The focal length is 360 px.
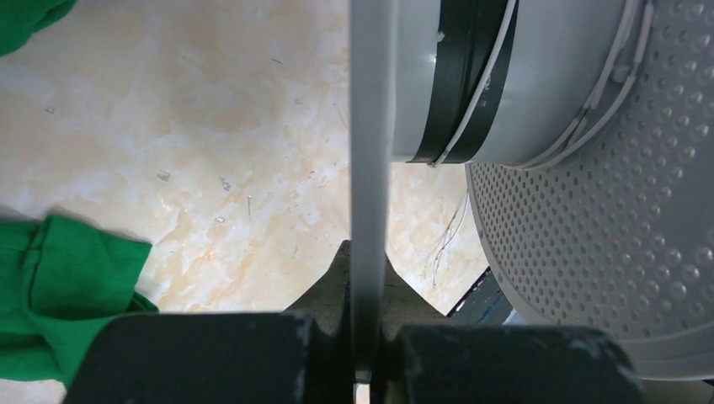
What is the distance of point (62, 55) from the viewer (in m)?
0.181

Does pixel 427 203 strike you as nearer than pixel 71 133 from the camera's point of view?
No

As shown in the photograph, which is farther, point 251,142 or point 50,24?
point 251,142

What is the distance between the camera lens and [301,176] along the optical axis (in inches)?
11.14

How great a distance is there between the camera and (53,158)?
0.189 m

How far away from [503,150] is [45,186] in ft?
0.746

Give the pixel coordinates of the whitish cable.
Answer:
(482, 84)

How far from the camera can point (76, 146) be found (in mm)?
194

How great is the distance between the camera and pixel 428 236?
0.400m

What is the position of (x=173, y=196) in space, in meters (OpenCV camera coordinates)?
(-0.121, -0.003, 0.231)

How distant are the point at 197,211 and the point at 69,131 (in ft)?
0.267

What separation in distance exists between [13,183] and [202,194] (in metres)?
0.092

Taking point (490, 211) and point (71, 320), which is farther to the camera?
point (71, 320)

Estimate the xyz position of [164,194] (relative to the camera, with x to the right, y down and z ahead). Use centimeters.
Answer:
(-12.5, -0.4, 22.7)

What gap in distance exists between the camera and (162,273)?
239mm

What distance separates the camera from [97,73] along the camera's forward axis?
0.191 m

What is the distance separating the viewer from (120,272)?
213mm

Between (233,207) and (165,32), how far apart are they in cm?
11.5
